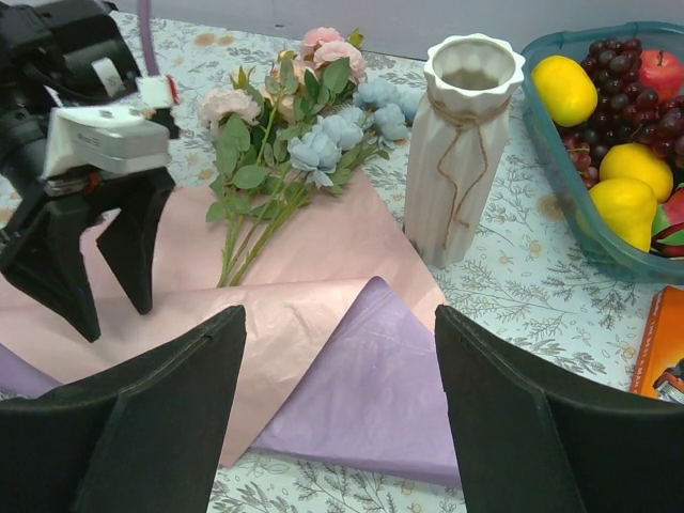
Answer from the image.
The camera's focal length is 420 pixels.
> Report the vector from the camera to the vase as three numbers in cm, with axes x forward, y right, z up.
(32.7, 10.3, 14.8)
